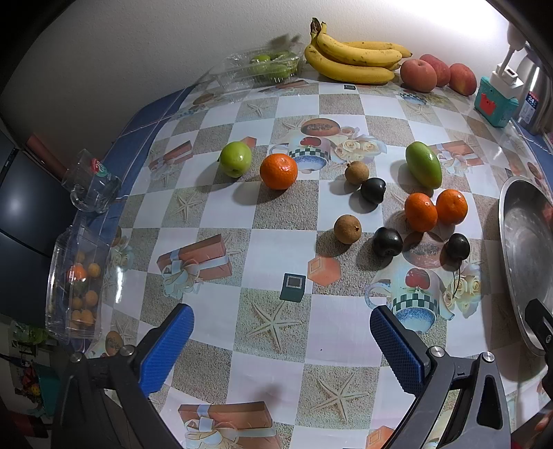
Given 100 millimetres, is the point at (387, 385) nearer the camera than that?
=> Nope.
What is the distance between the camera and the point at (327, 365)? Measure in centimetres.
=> 15.6 centimetres.
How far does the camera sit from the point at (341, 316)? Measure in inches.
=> 6.6 inches.
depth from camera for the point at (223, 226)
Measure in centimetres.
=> 22.9 centimetres.
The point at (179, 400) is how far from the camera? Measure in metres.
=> 0.161 metres.
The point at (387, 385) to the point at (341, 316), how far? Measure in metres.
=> 0.080 metres.
